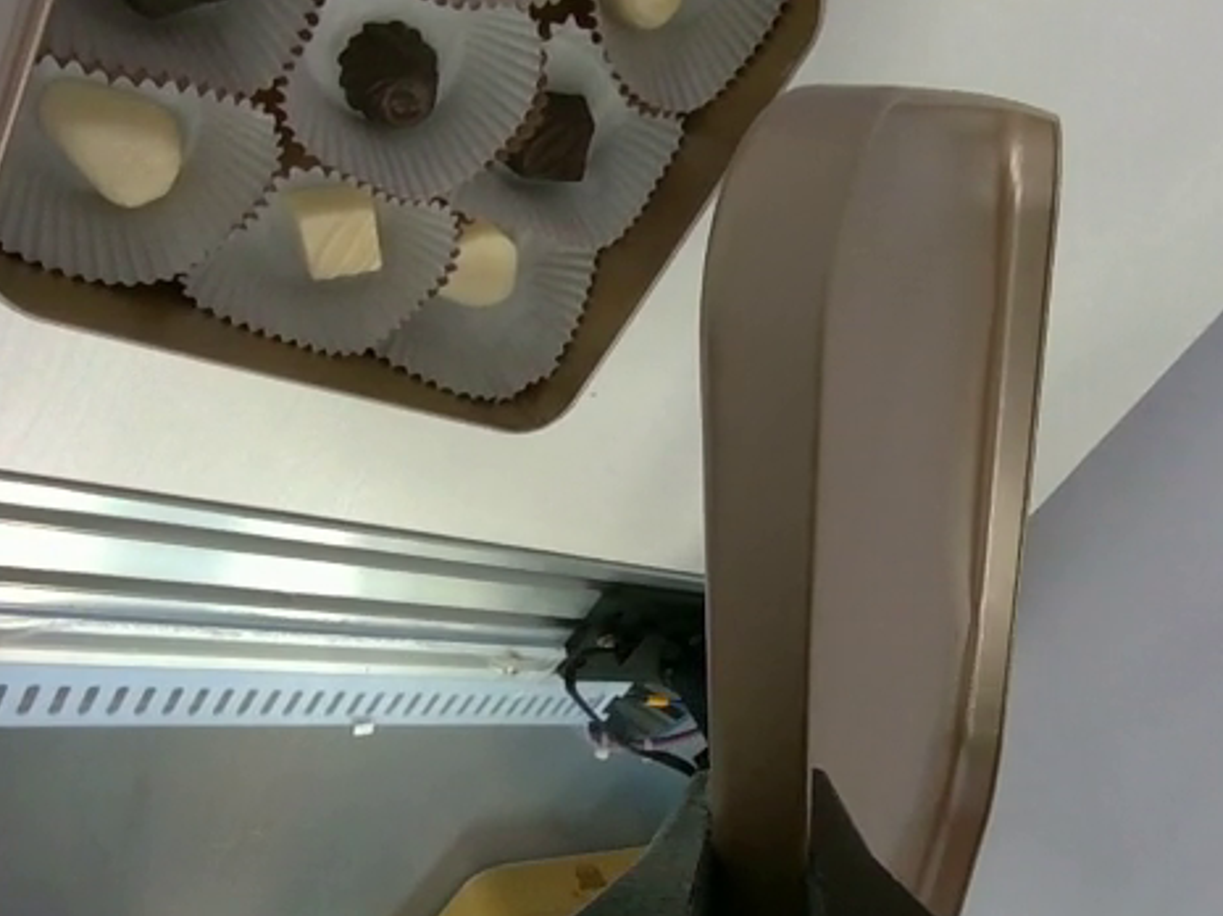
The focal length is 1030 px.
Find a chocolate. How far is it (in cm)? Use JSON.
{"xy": [390, 67], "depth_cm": 30.6}
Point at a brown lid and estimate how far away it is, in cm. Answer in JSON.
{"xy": [882, 456], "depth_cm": 18.7}
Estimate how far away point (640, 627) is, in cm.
62.6
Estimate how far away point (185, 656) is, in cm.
47.6
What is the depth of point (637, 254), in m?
0.369
